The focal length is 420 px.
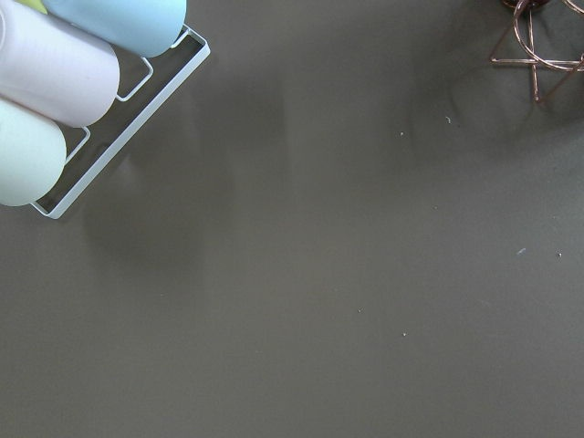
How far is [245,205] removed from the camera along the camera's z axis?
397 mm

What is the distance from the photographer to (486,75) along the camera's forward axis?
1.352 ft

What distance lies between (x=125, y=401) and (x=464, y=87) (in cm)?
42.4

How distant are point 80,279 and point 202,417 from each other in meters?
0.17

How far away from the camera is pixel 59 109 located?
316 millimetres

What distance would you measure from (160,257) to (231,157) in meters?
0.12

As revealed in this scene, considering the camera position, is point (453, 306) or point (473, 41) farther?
point (473, 41)

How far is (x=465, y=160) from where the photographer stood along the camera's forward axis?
39.5 cm

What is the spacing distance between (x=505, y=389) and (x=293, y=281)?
0.20 metres

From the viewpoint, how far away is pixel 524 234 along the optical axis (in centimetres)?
37.8

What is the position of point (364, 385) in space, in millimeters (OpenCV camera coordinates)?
(61, 139, 358)

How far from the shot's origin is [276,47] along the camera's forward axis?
430mm

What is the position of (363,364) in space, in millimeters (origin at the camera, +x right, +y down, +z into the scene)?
(61, 122, 362)

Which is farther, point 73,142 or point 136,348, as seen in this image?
point 73,142

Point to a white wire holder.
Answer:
(129,137)

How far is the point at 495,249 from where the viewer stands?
377 millimetres

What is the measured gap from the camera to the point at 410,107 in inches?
16.11
